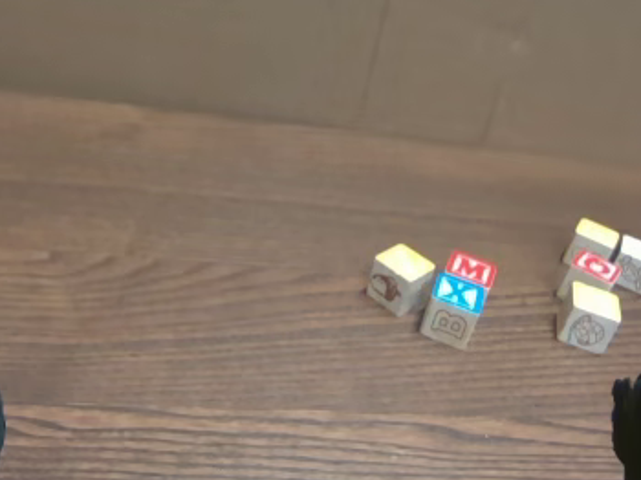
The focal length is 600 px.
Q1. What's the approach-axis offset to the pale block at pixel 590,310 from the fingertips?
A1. 23.1 cm

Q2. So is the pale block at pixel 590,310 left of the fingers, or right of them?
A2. Right

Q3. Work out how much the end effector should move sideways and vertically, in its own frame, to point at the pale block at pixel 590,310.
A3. Right: 18.1 cm and down: 15.7 cm

